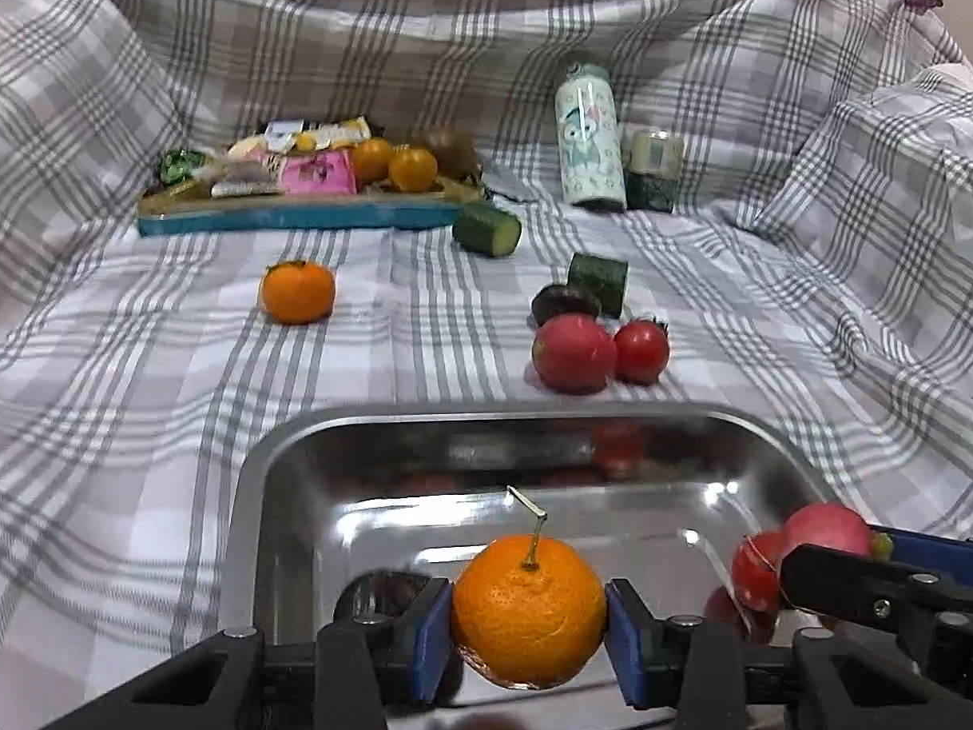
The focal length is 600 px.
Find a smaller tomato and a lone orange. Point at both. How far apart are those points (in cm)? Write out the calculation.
Smaller tomato: pixel (642, 351), depth ≈ 30.8 cm
Lone orange: pixel (297, 293), depth ≈ 30.0 cm
Difference in the image plane ≈ 19.0 cm
Depth difference = 30.8 − 30.0 = 0.8 cm
Straight-line distance = √(difference in the image plane² + depth difference²) = √(19.0² + 0.8²) = 19.0 cm
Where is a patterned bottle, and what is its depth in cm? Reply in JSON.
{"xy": [590, 139], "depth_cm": 54.1}
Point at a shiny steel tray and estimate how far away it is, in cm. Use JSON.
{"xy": [449, 432], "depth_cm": 25.2}
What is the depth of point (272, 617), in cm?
17.6
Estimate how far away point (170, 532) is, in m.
0.189
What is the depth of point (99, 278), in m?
0.318
